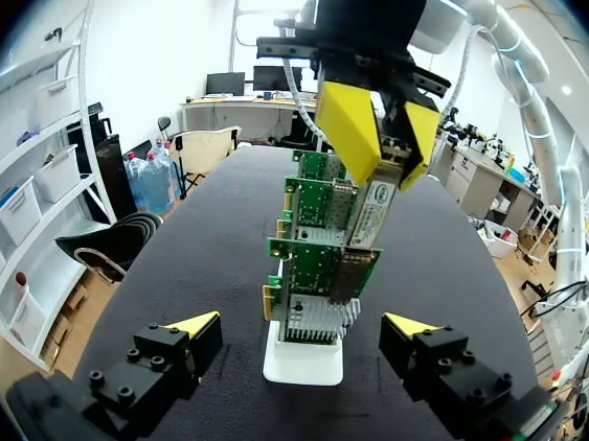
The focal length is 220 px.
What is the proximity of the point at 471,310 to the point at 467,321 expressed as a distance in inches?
1.07

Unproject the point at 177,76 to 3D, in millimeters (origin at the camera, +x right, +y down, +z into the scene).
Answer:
(-1441, -1799, 2000)

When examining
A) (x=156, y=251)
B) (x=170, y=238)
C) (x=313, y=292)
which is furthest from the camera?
(x=170, y=238)

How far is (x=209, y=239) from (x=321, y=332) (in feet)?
0.768

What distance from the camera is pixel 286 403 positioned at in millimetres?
153

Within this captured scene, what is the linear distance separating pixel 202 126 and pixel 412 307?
334.2 centimetres

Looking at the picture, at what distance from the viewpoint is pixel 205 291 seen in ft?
0.824

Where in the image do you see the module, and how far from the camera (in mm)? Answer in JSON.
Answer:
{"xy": [371, 212], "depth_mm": 100}

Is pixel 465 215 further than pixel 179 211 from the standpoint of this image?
Yes

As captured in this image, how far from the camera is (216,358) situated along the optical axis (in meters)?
0.183

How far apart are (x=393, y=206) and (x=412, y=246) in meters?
0.132

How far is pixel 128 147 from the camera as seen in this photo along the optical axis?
1.663m

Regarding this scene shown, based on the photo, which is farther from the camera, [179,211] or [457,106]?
[457,106]

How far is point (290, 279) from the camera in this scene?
0.438 ft

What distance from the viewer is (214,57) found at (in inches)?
96.46

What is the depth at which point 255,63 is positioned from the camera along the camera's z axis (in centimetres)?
253.6

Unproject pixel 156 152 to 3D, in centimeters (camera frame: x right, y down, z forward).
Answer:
(-123.0, -63.2, 162.2)

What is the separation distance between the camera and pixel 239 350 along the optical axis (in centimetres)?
19.5
